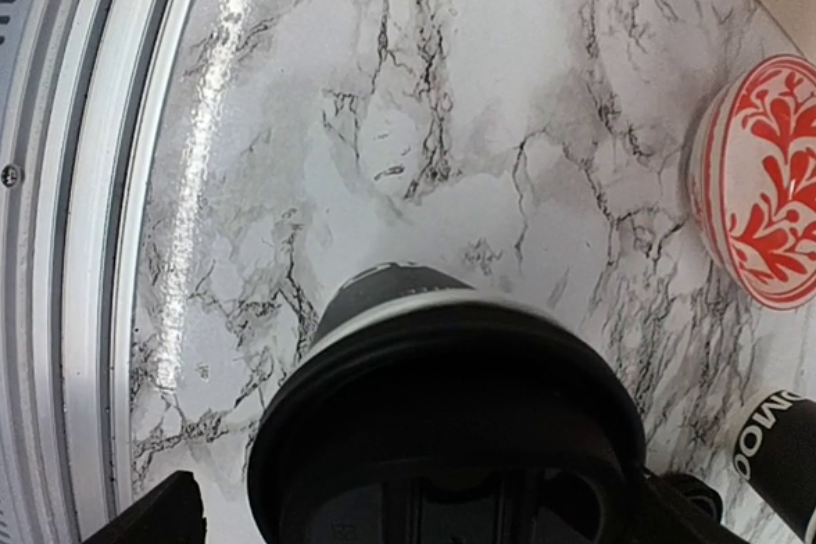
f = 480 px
Determine how far the end effector tips are from the red patterned bowl at pixel (770, 182).
Options: 9.6 in | 6.0 in
Answer:
9.6 in
